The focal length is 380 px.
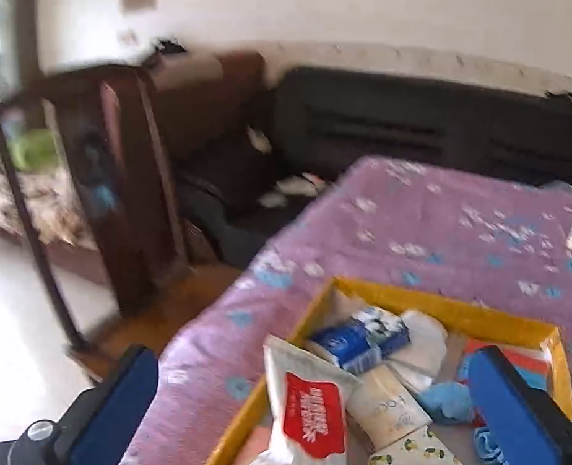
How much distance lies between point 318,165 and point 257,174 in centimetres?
27.3

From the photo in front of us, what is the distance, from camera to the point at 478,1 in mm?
1324

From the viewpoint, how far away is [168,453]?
23.1cm

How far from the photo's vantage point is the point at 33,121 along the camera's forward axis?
2.41 meters

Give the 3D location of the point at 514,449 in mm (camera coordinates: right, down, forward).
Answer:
(56, 54, 71)

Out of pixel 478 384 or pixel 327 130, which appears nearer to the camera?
pixel 478 384

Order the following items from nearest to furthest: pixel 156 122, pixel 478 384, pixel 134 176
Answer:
pixel 478 384, pixel 156 122, pixel 134 176

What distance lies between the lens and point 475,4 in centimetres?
133.8

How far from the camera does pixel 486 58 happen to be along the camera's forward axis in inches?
56.43

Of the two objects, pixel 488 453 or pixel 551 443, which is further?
pixel 488 453

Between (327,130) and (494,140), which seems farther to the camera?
(327,130)

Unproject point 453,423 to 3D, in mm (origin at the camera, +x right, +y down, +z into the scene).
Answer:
(127, 147, 246)

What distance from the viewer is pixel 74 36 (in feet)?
7.43

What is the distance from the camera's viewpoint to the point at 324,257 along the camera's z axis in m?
0.45

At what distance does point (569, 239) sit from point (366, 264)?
37.1 centimetres

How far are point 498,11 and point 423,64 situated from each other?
46.2cm

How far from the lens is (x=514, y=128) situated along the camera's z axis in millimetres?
1324

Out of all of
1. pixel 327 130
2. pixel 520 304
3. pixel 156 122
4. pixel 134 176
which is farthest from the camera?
pixel 327 130

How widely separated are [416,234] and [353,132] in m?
1.16

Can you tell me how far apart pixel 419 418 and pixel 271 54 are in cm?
192.6

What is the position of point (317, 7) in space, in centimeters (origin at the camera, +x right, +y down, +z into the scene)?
(13.9, -111.2, 164.0)

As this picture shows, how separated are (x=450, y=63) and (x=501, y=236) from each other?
4.400ft

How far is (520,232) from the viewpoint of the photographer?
51.7 centimetres
